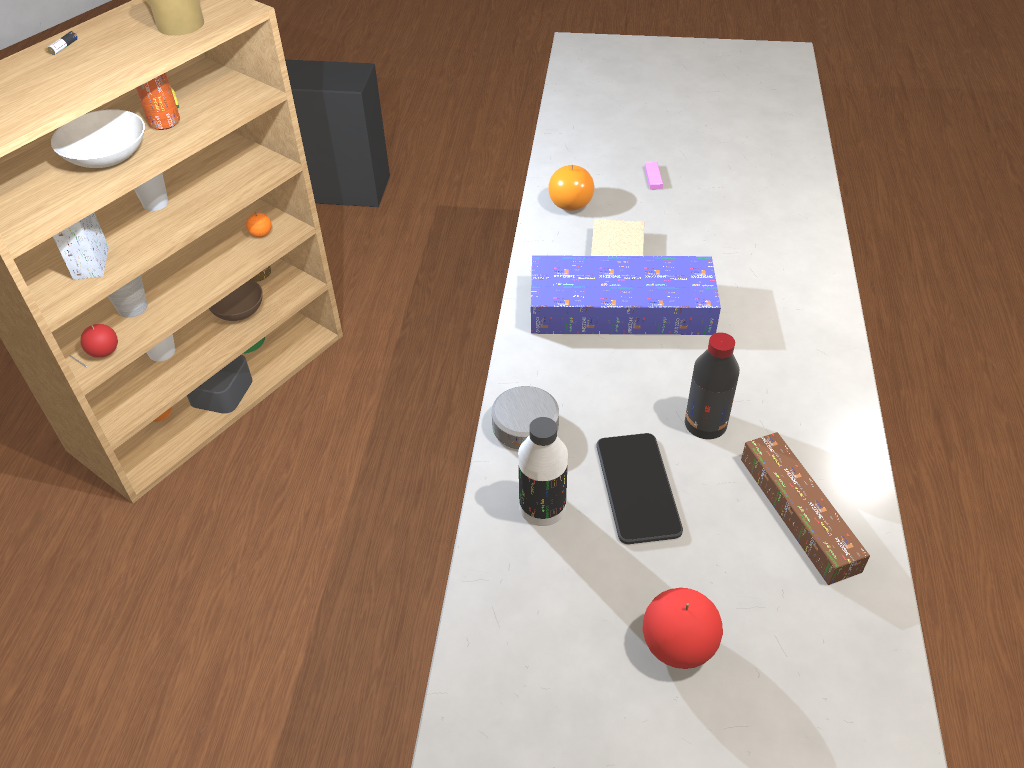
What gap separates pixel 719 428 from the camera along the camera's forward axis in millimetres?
1178

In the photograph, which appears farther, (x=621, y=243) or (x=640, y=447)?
(x=621, y=243)

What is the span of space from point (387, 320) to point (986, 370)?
5.280ft

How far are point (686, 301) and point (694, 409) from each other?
0.190m

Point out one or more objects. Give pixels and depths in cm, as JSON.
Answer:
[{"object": "box", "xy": [804, 509], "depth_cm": 107.2}]

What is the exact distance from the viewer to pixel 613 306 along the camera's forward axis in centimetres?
128.4

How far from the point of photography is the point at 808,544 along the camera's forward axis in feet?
3.482

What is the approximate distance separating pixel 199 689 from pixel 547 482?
1.217 meters

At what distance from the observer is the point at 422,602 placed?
2.045m

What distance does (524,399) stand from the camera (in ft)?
3.922

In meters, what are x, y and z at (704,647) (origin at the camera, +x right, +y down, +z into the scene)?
(0.191, 0.261, 0.937)

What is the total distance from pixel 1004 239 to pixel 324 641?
89.77 inches

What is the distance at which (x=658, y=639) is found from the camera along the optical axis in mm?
945

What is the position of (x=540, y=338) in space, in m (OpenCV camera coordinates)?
(0.040, -0.064, 1.320)

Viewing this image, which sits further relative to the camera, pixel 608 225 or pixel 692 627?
pixel 608 225

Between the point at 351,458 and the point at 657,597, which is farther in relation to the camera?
the point at 351,458

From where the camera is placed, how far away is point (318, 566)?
2.112 meters

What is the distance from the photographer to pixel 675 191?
1.547 meters
